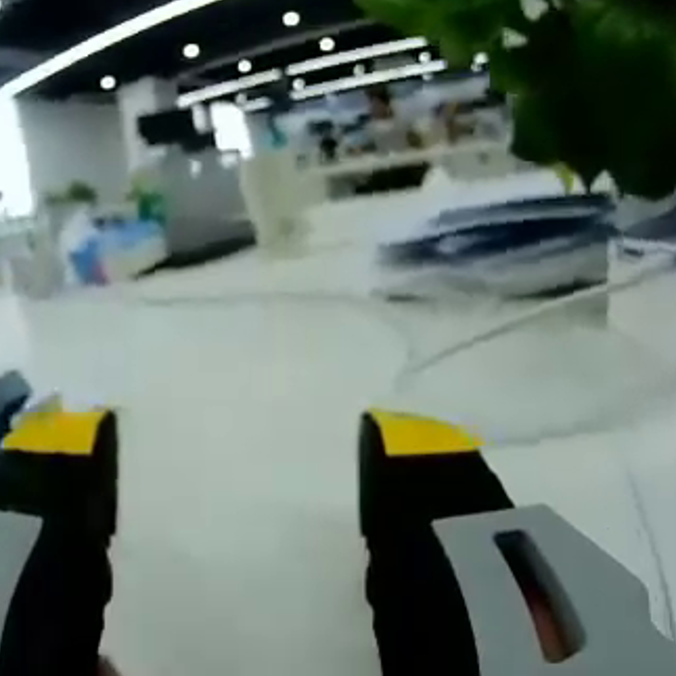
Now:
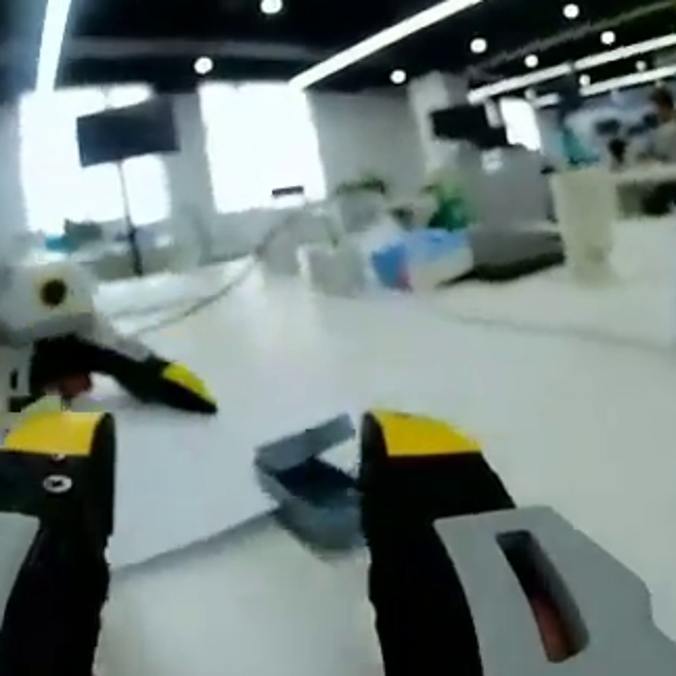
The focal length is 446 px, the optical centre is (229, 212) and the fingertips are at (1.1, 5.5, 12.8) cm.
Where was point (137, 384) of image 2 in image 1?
out of view
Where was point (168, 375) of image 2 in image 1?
out of view
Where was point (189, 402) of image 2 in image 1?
out of view
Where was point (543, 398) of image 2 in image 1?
[233, 353]
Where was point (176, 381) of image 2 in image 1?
out of view
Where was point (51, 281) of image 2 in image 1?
out of view
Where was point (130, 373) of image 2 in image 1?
out of view
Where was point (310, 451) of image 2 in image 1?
[0, 418]
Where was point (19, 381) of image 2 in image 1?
out of view
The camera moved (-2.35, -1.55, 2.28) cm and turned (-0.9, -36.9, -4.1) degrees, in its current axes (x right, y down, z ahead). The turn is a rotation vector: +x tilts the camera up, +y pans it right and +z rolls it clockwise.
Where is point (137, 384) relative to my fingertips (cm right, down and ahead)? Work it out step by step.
In image 1: out of view, so can't triangulate
Depth ≈ 30.3 cm
Right of the camera ≈ -6.7 cm
Down from the camera ≈ 12.5 cm
Offset = (right, down, depth) - fingertips = (-6.7, 12.5, 30.3) - (1.1, 5.5, 12.8) = (-7.8, 7.0, 17.5) cm
If I closed now, would that point be between the fingertips? no
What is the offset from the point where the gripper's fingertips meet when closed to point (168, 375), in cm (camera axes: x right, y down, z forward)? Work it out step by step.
In image 1: out of view, so can't triangulate
Depth ≈ 29.4 cm
Right of the camera ≈ -4.2 cm
Down from the camera ≈ 11.4 cm
Offset = (right, down, depth) - fingertips = (-4.2, 11.4, 29.4) - (1.1, 5.5, 12.8) = (-5.3, 5.9, 16.6) cm
If I closed now, would that point be between the fingertips? no
